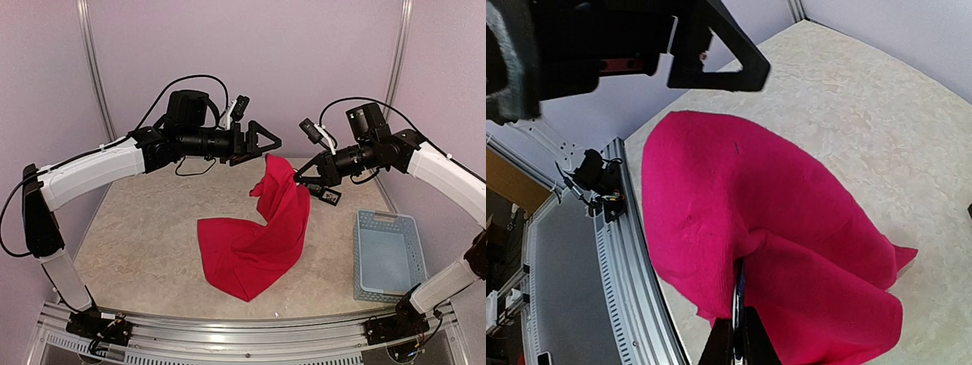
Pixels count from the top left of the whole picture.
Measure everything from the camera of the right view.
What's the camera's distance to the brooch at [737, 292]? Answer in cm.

Roughly 8.3 cm.

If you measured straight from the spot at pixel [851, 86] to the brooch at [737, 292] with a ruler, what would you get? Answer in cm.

Roughly 54.0 cm.

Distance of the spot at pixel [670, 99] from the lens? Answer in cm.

Roughly 77.4 cm.

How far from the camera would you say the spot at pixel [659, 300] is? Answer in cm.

Roughly 42.7 cm.

